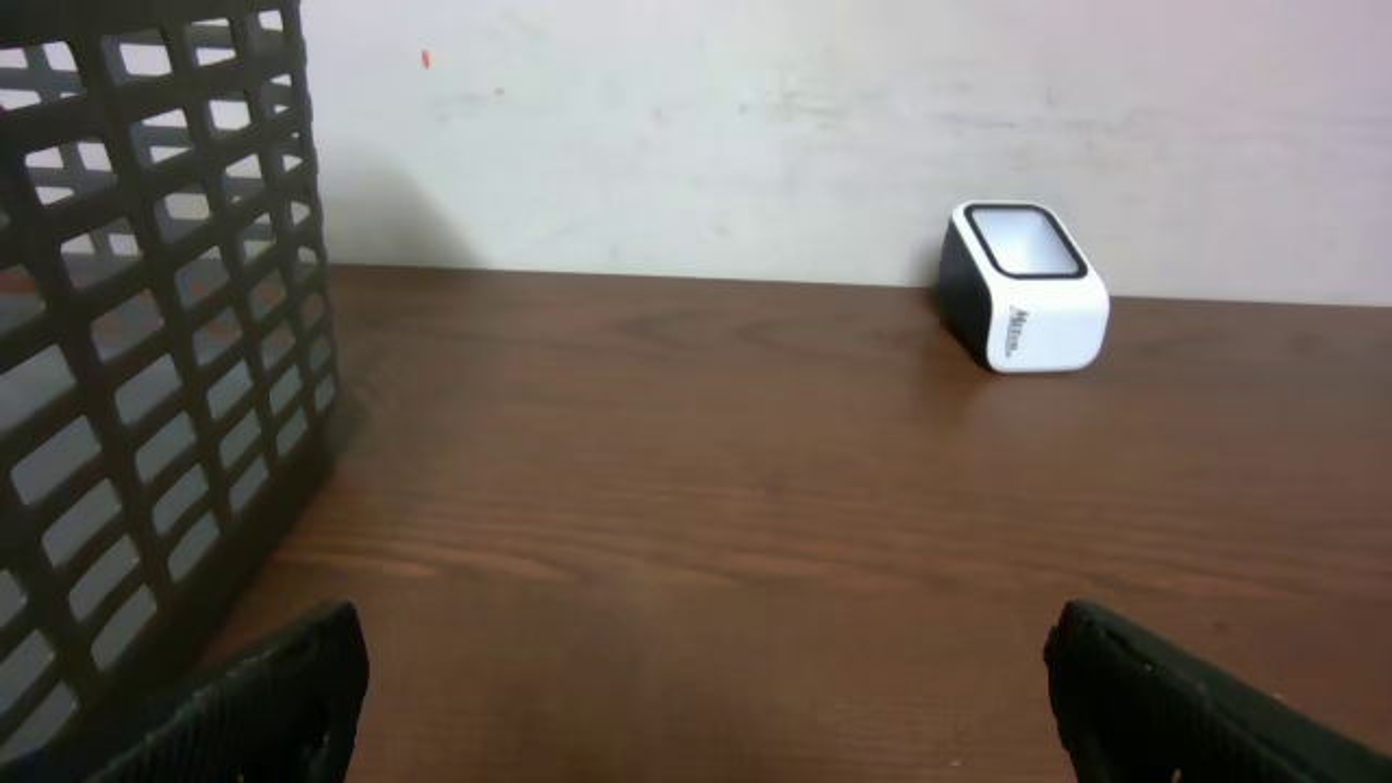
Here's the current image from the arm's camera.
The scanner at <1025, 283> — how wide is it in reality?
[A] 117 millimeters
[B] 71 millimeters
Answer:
[A]
